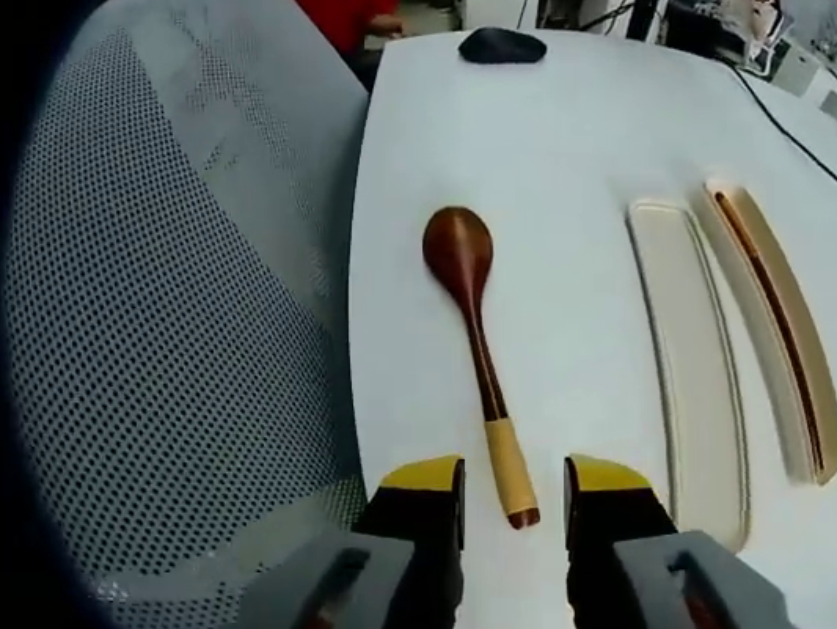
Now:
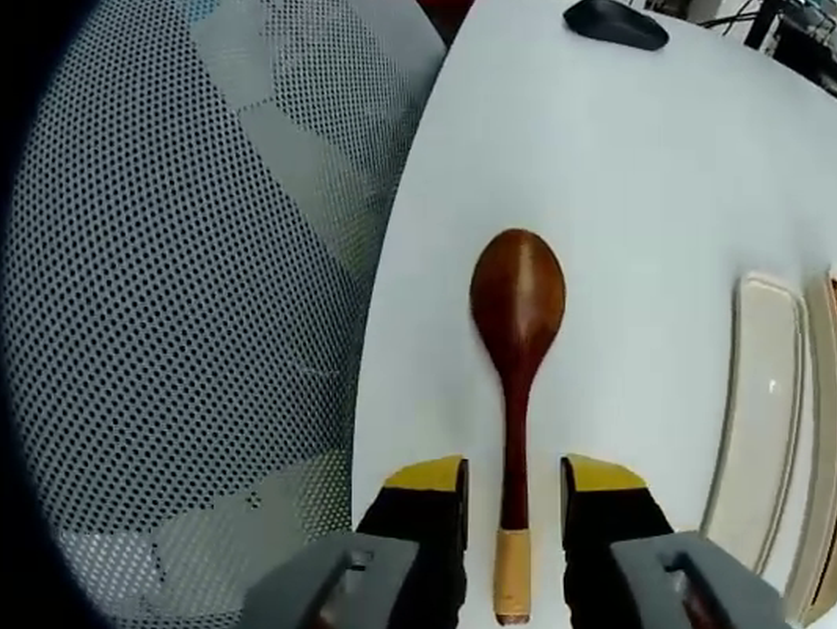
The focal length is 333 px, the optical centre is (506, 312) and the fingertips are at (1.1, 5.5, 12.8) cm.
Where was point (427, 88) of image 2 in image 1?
[359, 129]
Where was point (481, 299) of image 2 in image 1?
[432, 253]
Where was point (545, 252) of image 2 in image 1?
[472, 216]
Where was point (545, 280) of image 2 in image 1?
[476, 233]
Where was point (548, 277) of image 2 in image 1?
[478, 231]
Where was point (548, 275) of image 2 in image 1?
[478, 230]
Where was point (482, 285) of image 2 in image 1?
[432, 239]
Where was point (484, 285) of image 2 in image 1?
[433, 239]
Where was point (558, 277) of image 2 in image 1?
[485, 230]
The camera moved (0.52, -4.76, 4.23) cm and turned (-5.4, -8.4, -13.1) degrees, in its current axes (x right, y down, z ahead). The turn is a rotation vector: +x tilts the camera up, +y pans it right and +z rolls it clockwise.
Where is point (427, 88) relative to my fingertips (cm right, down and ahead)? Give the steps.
Match in image 1: (359, 129)
Lens distortion: too large to triangulate
Depth ~ 21.3 cm
Right of the camera ~ -6.2 cm
Down from the camera ~ -17.5 cm
Offset = (right, down, depth) - fingertips = (-6.2, -17.5, 21.3) - (1.1, 5.5, 12.8) = (-7.3, -23.0, 8.5) cm
Between the fingers? no
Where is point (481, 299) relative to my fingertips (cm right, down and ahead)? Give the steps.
Match in image 1: (432, 253)
Lens distortion: small
Without the rotation = (432, 253) rotated by (5.4, 8.4, 13.1) degrees = (499, 212)
Parallax in y = 212 - 299 = -87 px
Pixels from centre = 212 - 312 = -100 px
Depth = (focal length * move down - pixels from centre * move ahead) / parallax = (333 * (-4.76) - (-100) * 4.23) / (-87) = (-1585.08 - (-423)) / (-87) = -1162.08 / (-87) = 13.4 cm
Right of the camera = (x - centre x) * depth / focal length = (481 - 506) * 13.4 / 333 = -1.0 cm
Down from the camera = (y - centre y) * depth / focal length = (299 - 312) * 13.4 / 333 = -0.5 cm
Offset = (right, down, depth) - fingertips = (-1.0, -0.5, 13.4) - (1.1, 5.5, 12.8) = (-2.1, -6.0, 0.6) cm
Between the fingers? no
